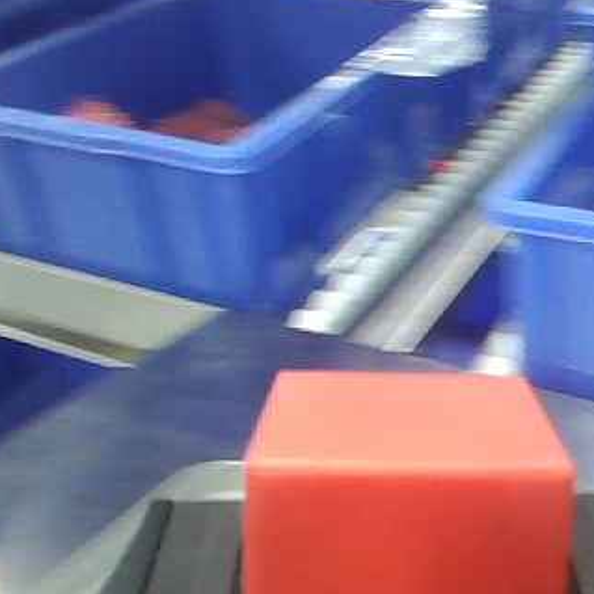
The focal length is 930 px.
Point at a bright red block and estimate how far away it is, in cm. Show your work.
Location: (405, 563)
Edge pixels: (243, 579), (570, 579)
Size in pixels = 570 − 243 = 327 px
Actual size ≈ 3.5 cm
Distance from the camera = focal length × actual size / size in pixels = 930 × 3.5 / 327 = 10.0 cm
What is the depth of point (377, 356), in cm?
68.4
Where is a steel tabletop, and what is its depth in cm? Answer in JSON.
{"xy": [82, 451], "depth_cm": 57.0}
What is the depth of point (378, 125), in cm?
87.8
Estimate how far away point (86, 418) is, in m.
0.606
